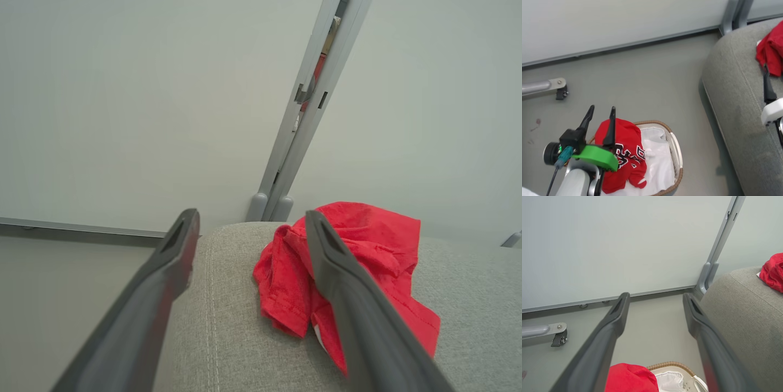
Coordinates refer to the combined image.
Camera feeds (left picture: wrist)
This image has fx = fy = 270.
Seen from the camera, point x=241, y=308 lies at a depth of 0.264 m.
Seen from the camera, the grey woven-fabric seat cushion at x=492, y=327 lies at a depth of 0.315 m.
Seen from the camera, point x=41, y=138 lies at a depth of 0.482 m.
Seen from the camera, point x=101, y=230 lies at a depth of 0.631 m.
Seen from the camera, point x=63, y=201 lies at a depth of 0.566 m.
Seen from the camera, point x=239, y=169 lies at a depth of 0.620 m.
